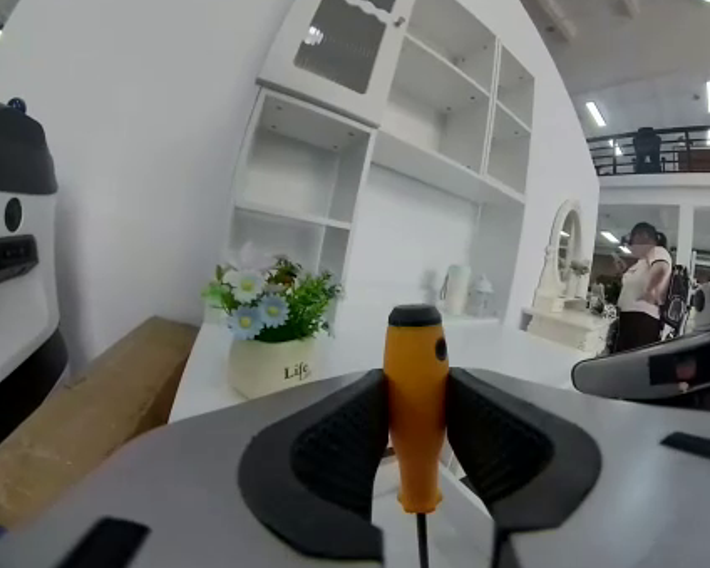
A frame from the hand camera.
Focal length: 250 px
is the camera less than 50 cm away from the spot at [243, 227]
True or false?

false

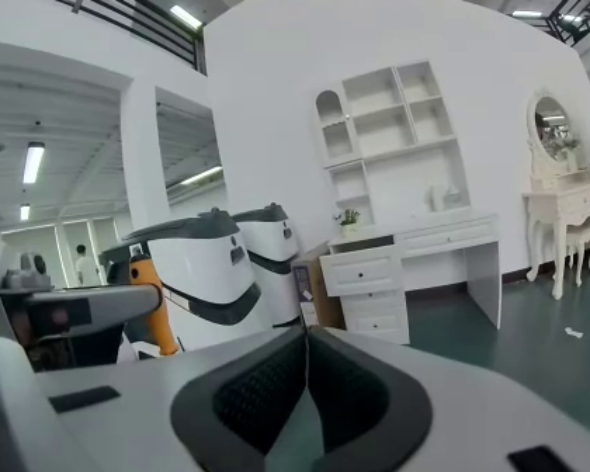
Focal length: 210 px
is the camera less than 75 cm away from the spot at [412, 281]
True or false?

false

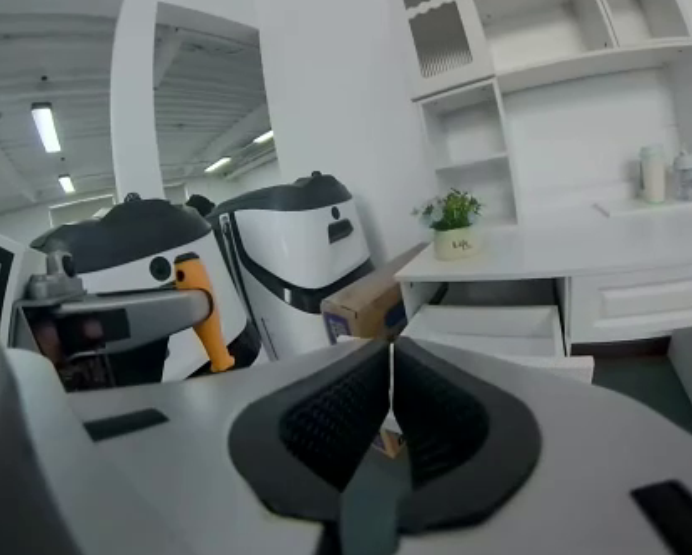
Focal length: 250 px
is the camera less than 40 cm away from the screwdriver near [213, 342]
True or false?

true

